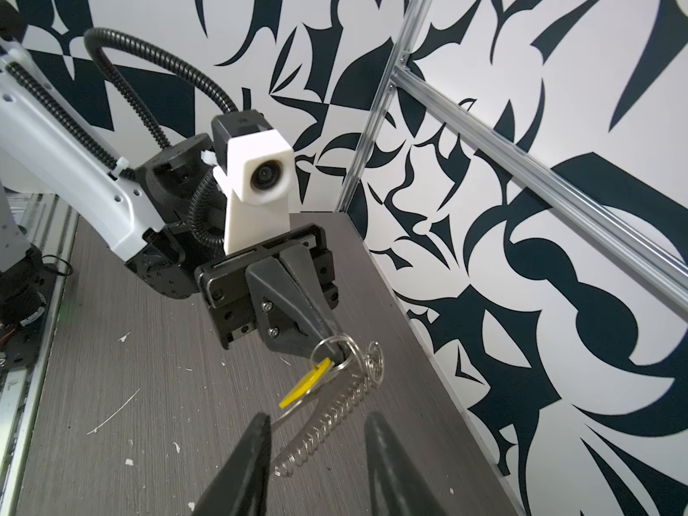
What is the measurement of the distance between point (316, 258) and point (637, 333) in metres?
0.475

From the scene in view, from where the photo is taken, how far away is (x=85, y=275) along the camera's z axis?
531 mm

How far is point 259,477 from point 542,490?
67.4 centimetres

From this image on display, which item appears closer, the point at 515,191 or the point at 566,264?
the point at 566,264

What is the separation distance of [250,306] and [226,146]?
0.337ft

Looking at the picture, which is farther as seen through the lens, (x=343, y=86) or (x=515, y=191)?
(x=343, y=86)

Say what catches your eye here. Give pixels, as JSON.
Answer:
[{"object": "silvery chain", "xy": [331, 418]}, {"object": "keyring", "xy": [356, 354]}]

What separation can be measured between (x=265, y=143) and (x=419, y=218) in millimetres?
637

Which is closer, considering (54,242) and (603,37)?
(603,37)

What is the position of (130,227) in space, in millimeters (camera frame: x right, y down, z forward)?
(-200, -27, 254)

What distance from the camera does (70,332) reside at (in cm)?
45.7

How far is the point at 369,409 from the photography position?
556 mm

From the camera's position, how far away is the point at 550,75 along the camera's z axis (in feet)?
1.596

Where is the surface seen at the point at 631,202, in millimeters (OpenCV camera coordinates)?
(382, -69, 421)

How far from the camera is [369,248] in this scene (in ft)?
3.025

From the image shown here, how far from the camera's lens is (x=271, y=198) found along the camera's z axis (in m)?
0.168

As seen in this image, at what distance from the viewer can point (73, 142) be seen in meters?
0.230

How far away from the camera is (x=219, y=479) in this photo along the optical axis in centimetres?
6.7
